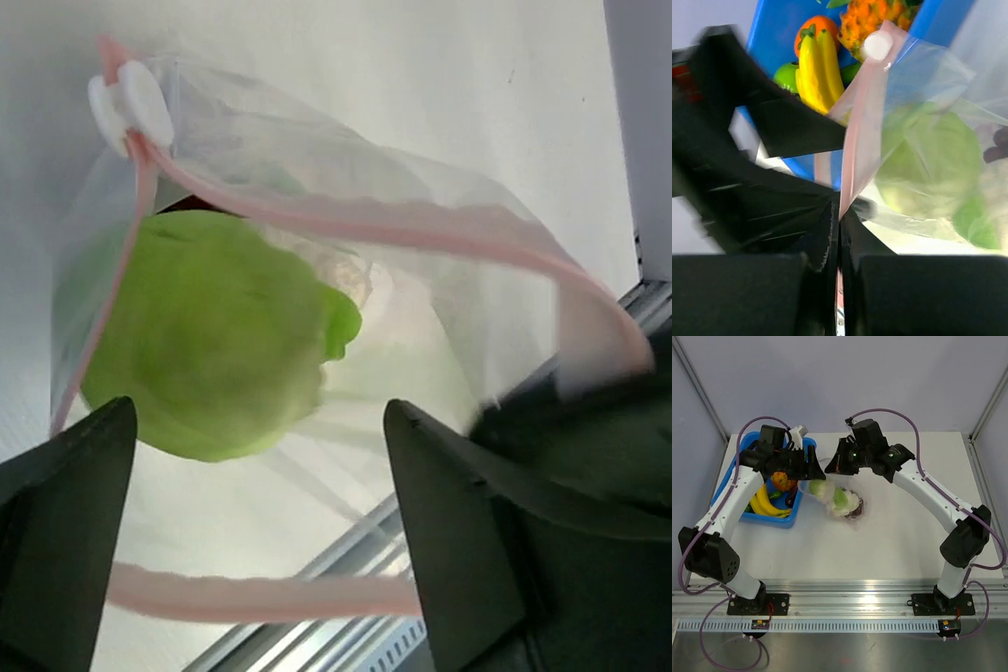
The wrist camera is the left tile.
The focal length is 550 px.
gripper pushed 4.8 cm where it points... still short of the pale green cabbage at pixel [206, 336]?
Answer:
no
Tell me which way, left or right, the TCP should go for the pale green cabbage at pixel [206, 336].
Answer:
left
